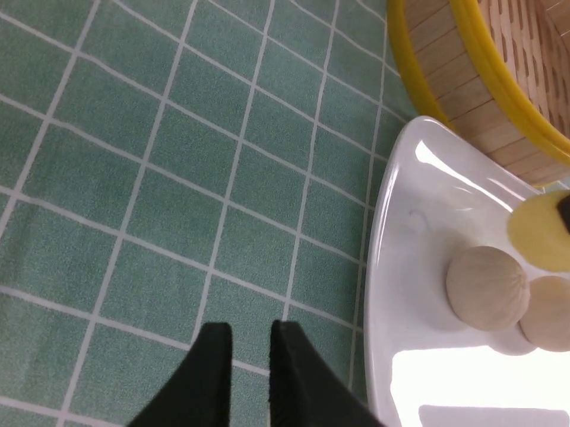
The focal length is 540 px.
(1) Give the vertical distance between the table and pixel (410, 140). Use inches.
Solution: 0.8 inches
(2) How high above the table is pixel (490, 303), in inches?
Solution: 1.3 inches
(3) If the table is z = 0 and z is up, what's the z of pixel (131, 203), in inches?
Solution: 0.0 inches
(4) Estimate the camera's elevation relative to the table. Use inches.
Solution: 9.0 inches
